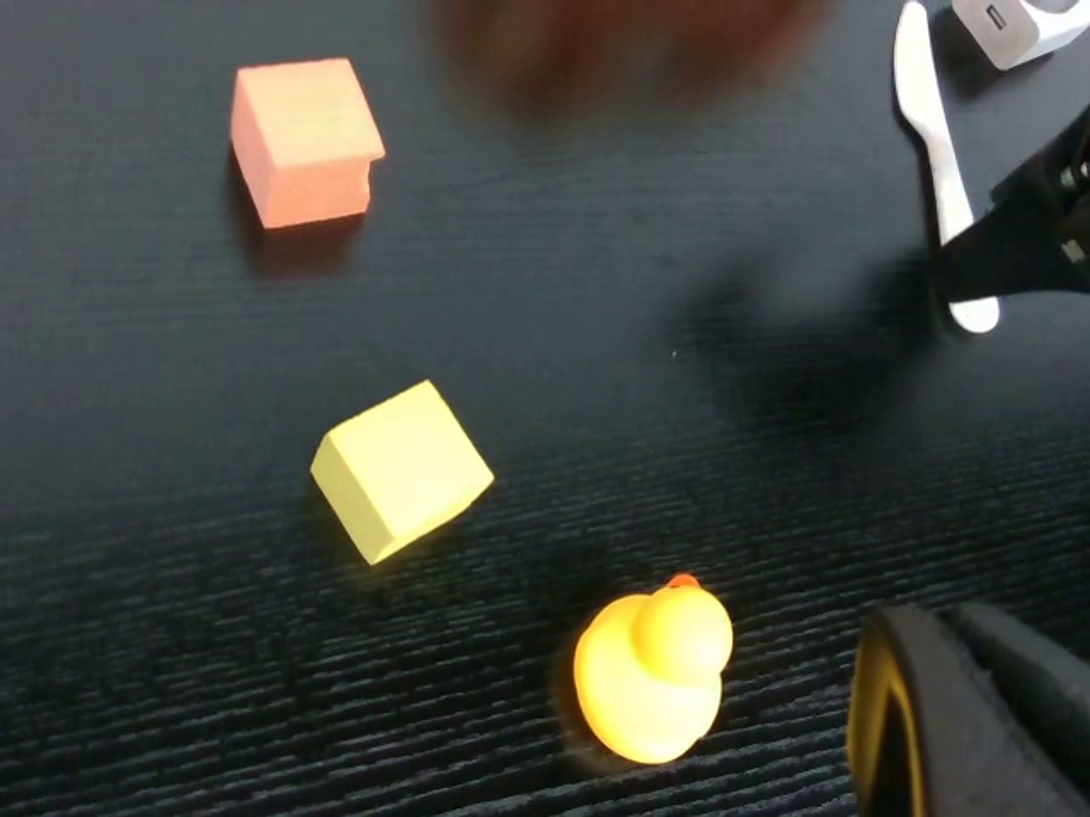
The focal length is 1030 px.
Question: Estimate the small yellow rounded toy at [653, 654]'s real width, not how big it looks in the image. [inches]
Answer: 2.2

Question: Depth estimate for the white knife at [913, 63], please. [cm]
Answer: 50.8

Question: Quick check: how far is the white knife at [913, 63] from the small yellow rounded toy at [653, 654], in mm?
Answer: 351

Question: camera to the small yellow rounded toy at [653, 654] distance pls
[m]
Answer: 0.305

